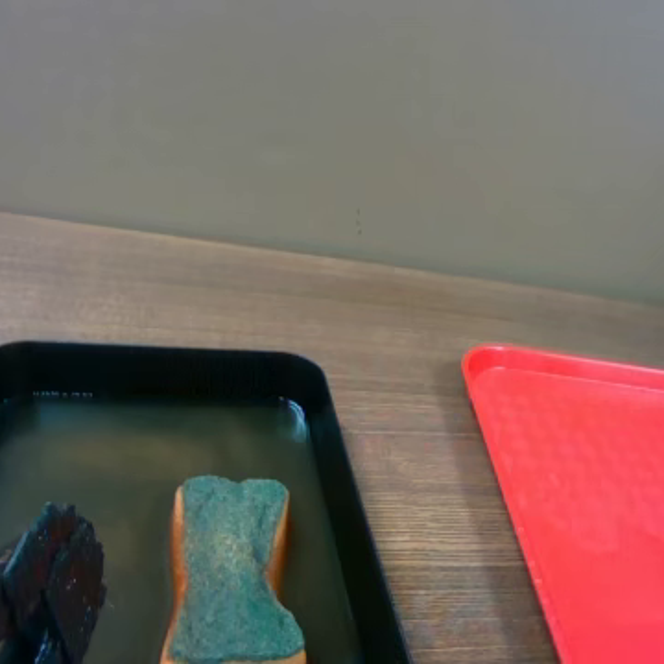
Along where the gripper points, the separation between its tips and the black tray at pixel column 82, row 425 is 20 cm.
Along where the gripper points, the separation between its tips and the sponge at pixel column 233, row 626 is 8 cm.
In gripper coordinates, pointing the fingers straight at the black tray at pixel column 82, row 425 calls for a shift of 17 cm to the left and 12 cm down.
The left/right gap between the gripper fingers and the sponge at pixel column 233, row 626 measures 6 cm to the left.
